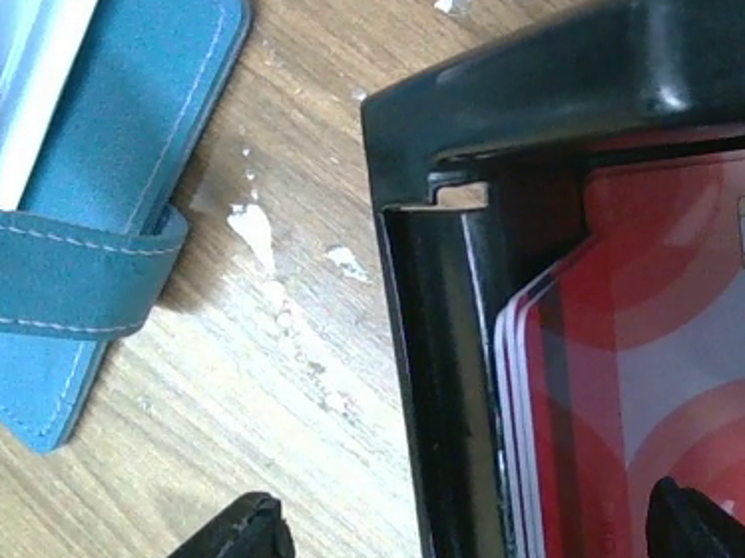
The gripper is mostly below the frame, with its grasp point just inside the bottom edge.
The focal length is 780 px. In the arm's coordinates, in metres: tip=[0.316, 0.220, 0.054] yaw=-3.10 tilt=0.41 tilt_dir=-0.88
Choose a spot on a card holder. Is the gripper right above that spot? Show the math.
Card holder: at (62, 272)
Going straight down, the gripper lands at: (473, 527)
Offset right in the picture ~ -0.073 m
Offset up in the picture ~ 0.028 m
Picture right, in the arm's axes = (cos(yaw), sin(yaw)) = (cos(-3.10), sin(-3.10)) = (-0.999, -0.042)
Picture up, in the arm's axes = (-sin(yaw), cos(yaw)) = (0.042, -0.999)
Move = offset right * picture right + offset up * picture up = -0.073 * (-0.999, -0.042) + 0.028 * (0.042, -0.999) = (0.074, -0.025) m
Goal = tip + move = (0.316, 0.220) + (0.074, -0.025) = (0.390, 0.195) m
Length of the move = sqrt(0.074**2 + (-0.025)**2) = 0.078 m
Lined up (within 0.02 m)? 0.078 >= 0.02, so no
